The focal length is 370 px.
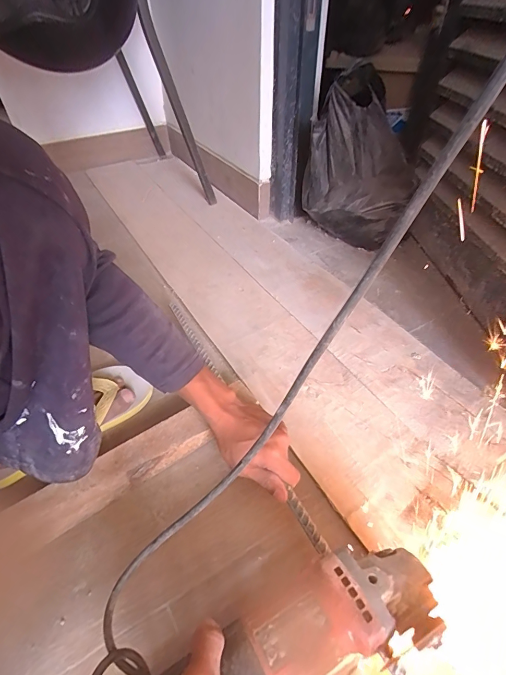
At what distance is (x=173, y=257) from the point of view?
0.823m

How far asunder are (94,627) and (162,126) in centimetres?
136.1

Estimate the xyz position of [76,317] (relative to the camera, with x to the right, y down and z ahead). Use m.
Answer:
(-0.117, -0.013, 0.243)

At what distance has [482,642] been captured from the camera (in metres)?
0.334

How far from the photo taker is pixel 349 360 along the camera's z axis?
1.920 feet

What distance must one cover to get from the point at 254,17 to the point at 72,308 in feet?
2.327

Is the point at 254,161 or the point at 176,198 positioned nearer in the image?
the point at 254,161

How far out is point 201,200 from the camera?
1022 mm

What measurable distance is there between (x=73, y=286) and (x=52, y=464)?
211 millimetres

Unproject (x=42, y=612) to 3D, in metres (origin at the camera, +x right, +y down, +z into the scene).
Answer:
(-0.209, 0.273, 0.363)

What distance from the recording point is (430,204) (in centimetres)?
80.1

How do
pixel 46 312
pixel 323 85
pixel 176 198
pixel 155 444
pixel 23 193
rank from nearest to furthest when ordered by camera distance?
pixel 23 193, pixel 46 312, pixel 155 444, pixel 323 85, pixel 176 198

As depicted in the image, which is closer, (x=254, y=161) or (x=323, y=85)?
(x=323, y=85)

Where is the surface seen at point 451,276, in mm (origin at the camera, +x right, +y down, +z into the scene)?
(406, -124, 747)

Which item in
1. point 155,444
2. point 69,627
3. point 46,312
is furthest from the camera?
point 155,444

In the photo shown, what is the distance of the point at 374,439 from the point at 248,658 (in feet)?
0.983

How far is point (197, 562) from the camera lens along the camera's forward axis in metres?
0.392

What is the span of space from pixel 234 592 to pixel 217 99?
991 mm

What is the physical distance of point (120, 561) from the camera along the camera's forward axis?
0.392 metres

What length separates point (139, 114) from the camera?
1.197 metres

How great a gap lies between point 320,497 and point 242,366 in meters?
0.226

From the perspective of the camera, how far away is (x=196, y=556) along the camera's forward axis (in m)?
0.395

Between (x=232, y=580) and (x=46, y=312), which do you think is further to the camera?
(x=232, y=580)
